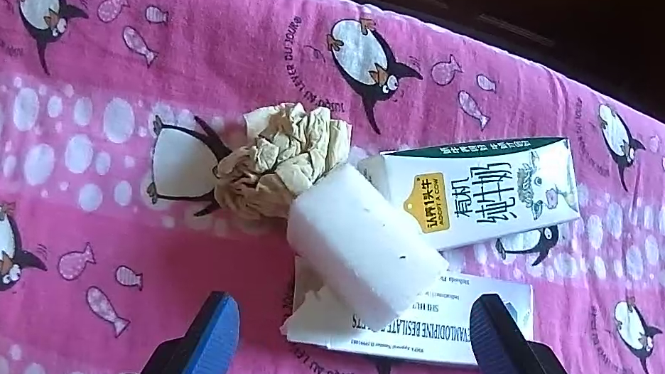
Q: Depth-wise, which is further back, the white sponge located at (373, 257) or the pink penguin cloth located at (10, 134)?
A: The pink penguin cloth
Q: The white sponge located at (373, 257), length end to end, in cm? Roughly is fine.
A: 6 centimeters
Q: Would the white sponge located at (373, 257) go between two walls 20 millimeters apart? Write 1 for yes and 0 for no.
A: 0
